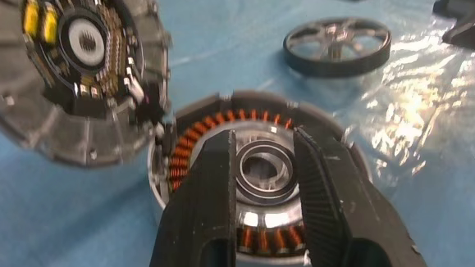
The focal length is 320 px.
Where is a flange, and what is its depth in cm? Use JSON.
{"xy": [332, 47], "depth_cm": 24.4}
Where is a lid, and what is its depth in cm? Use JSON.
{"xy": [68, 40], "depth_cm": 11.4}
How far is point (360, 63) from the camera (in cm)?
22.4
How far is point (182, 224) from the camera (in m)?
0.062
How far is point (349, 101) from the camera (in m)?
0.235
